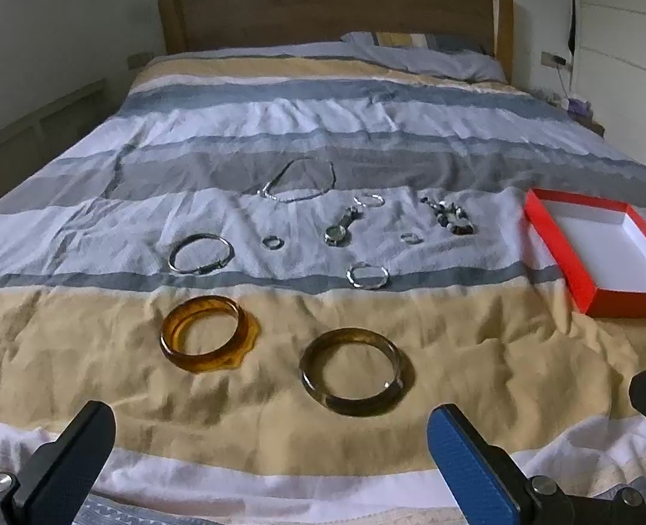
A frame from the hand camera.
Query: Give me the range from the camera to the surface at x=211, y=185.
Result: 19.9 inches
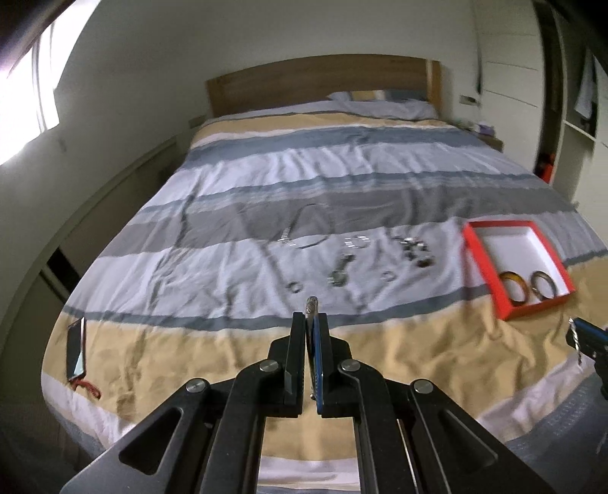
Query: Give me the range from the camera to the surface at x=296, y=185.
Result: 24.4 inches
